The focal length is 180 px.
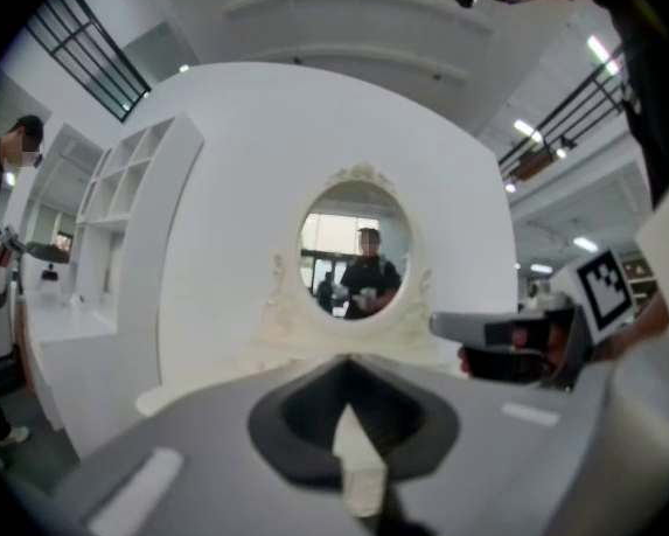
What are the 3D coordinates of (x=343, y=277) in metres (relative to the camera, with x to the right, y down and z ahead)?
(0.036, 0.036, 0.673)

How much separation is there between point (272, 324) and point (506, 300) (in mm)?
1079

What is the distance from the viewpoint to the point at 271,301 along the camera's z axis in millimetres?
628

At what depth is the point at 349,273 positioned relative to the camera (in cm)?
67.6

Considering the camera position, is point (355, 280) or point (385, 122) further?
point (385, 122)

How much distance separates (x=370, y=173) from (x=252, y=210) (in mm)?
527

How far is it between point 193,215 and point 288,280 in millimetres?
632

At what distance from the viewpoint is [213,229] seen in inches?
28.03

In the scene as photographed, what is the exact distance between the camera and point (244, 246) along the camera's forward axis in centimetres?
68.4

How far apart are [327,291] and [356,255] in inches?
7.18

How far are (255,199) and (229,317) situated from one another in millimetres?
510

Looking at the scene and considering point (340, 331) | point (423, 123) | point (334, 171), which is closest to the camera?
point (340, 331)

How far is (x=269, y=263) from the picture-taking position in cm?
66.6

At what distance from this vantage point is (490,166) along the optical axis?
77.3cm

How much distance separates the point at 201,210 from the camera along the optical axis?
0.736 meters

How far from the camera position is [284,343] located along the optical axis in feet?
1.983

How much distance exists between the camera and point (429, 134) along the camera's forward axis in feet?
2.551

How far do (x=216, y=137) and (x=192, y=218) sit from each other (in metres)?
0.552

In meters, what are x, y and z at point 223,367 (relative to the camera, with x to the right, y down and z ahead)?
(-0.452, 0.399, 0.597)

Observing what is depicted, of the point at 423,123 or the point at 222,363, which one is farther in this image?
the point at 423,123

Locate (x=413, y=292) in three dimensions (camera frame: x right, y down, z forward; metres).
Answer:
(0.298, 0.093, 0.620)

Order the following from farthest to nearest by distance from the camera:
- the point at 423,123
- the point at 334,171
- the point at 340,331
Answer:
1. the point at 423,123
2. the point at 334,171
3. the point at 340,331
